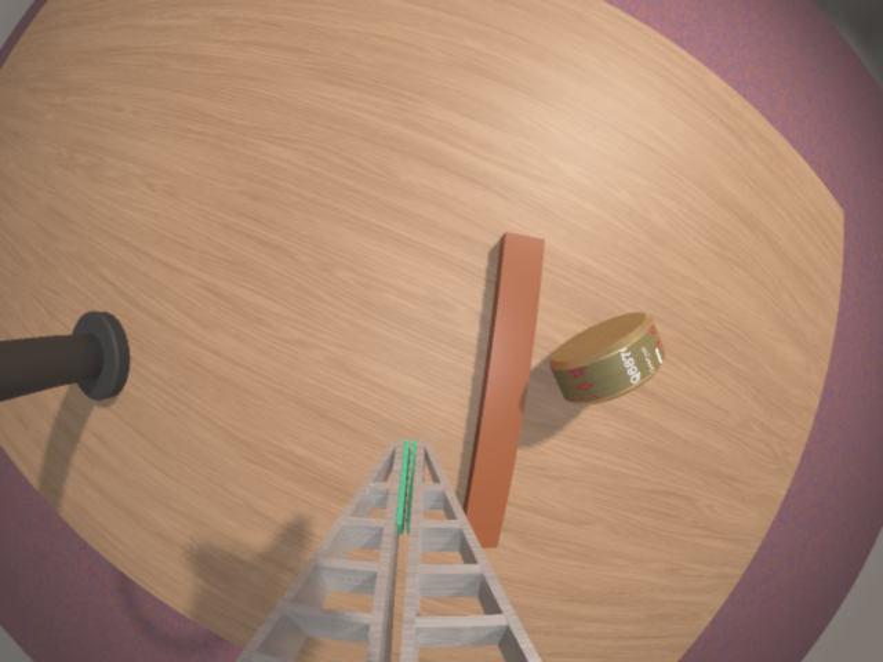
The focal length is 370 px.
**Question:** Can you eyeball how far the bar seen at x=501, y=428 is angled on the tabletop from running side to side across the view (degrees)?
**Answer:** 83°.

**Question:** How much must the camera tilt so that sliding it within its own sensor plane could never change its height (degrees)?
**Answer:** 3°.

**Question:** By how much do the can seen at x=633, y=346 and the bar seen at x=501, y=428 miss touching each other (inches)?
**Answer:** 0.5 in.

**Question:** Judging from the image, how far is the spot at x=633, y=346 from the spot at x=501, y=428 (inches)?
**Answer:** 4.6 in.

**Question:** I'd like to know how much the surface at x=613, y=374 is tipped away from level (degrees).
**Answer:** 25°.

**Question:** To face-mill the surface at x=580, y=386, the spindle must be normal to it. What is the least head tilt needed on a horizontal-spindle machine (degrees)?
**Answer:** 30°.

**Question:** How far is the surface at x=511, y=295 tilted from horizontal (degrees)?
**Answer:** 0°.

